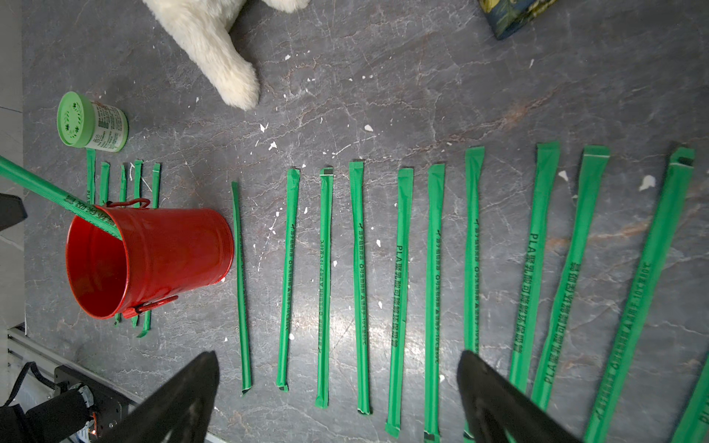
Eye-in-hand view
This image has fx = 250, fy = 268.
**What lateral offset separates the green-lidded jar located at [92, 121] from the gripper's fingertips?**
13.1 in to the left.

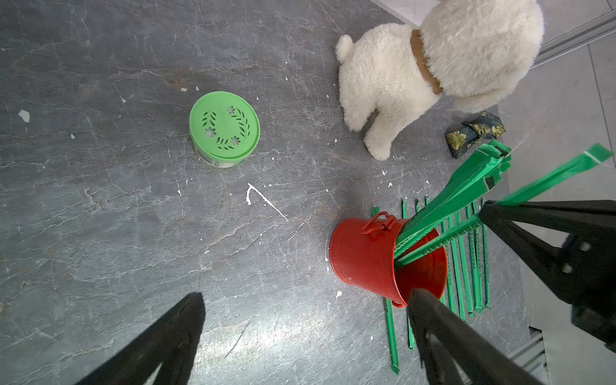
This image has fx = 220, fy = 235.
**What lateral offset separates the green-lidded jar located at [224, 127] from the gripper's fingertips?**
3.3 in to the left.

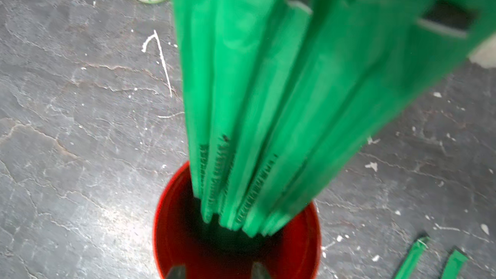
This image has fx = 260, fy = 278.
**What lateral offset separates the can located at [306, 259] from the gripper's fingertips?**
1.9 in to the right.

